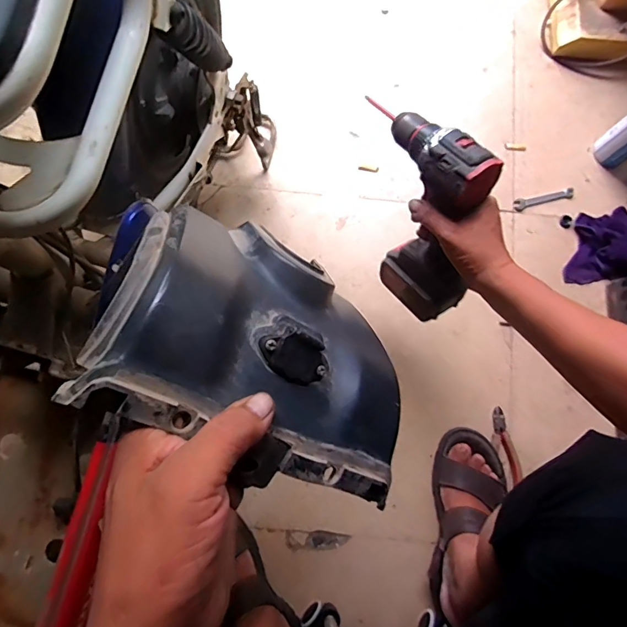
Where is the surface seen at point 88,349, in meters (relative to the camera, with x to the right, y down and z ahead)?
(-0.113, 0.018, 0.219)

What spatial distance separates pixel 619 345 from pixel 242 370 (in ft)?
1.235

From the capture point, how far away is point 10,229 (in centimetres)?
33.2

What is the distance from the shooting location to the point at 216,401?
0.769ft

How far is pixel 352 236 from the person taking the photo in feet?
2.704

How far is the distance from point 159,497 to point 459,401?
2.290ft

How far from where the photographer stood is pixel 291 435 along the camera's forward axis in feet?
0.838

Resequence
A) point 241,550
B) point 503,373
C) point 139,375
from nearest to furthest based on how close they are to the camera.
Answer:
point 139,375 < point 241,550 < point 503,373

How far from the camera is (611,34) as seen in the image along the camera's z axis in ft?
2.779

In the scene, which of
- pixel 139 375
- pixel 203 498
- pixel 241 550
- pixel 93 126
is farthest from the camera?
pixel 241 550

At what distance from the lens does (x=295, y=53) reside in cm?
93.3

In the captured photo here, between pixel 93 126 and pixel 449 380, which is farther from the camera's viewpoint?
pixel 449 380

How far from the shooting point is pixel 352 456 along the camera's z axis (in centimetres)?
27.4

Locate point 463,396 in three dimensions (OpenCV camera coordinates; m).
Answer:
(0.272, 0.152, 0.794)

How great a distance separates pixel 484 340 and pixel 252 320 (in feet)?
2.060

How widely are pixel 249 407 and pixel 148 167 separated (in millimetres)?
463

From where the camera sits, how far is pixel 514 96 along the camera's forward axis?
0.877m

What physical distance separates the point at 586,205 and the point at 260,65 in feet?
2.401

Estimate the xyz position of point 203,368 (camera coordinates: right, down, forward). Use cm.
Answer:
(-5.9, 2.9, 23.2)

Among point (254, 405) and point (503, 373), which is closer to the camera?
point (254, 405)

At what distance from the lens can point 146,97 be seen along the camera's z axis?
0.530m

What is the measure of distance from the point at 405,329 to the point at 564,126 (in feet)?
1.669

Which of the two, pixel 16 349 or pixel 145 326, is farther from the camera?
pixel 16 349
